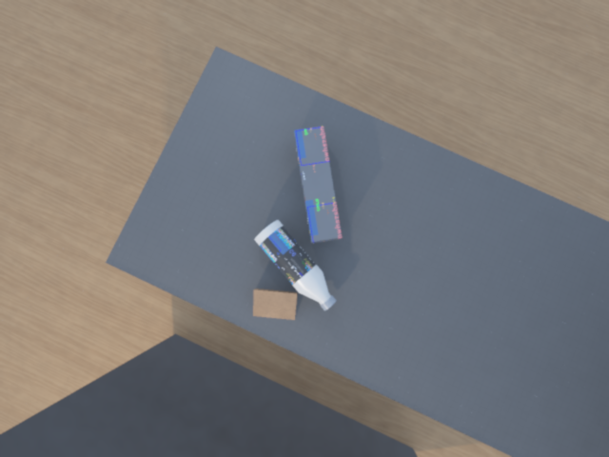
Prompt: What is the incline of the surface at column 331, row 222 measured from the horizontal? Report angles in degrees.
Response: 0 deg

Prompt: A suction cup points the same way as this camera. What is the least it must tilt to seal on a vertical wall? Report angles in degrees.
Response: 85 deg

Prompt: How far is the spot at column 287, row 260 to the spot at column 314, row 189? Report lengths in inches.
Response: 6 inches

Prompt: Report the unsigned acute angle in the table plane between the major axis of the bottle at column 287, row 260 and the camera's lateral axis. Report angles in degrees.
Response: 50 deg

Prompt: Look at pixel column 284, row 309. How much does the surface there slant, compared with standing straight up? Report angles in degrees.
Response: 61 deg

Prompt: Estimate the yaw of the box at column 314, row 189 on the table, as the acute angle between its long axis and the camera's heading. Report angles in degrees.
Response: 9 deg

